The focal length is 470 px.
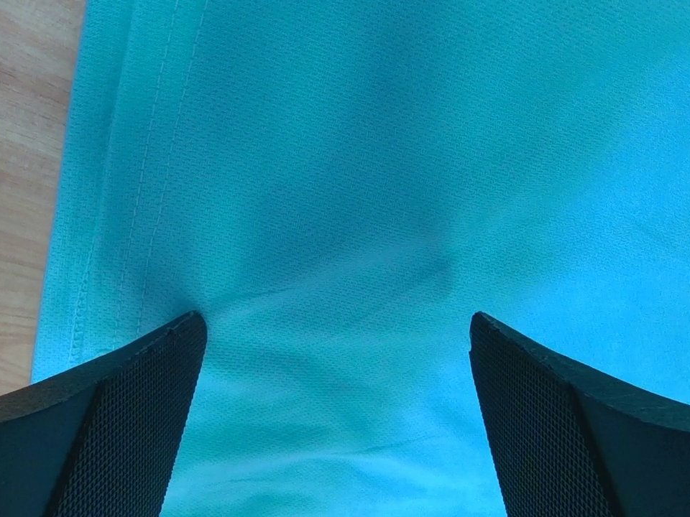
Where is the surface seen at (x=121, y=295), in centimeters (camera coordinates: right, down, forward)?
(-6.8, 1.1, 14.1)

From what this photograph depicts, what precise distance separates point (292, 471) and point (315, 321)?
0.085 meters

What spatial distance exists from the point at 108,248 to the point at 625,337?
20.2cm

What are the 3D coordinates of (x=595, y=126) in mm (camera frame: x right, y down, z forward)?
(76, -40, 143)

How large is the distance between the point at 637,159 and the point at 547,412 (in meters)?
0.102

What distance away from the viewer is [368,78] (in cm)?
12.2

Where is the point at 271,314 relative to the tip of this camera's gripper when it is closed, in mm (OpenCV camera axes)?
(-21, -2, 6)

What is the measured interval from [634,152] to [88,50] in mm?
159

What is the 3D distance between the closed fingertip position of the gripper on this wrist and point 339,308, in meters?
0.011

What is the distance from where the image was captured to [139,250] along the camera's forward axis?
0.134 meters

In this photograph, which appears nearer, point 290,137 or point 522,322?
point 290,137

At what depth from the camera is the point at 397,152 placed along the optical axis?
0.134 m

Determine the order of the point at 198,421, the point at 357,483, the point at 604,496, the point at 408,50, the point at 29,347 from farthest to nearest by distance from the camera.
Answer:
the point at 357,483
the point at 198,421
the point at 29,347
the point at 408,50
the point at 604,496

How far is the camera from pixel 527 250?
0.536 feet

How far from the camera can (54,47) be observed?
0.342ft

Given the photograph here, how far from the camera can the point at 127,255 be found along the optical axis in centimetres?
13.4

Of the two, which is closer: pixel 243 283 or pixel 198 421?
pixel 243 283

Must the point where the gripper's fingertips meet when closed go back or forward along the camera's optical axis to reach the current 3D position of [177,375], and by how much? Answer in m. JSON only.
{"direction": "back", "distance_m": 0.025}

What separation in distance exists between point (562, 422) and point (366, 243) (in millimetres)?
79

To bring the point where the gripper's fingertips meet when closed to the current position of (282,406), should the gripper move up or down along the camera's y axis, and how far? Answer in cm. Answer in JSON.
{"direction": "down", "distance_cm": 3.7}

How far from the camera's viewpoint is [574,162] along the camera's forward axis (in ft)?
0.485

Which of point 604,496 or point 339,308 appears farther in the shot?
point 339,308

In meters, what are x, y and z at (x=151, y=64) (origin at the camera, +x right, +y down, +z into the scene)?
(-0.046, -0.046, 0.110)

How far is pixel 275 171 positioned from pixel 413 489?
17.8 centimetres

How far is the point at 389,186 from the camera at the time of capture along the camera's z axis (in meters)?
0.140

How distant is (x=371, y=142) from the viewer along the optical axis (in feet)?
0.431

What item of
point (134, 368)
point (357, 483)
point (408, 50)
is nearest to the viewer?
point (134, 368)
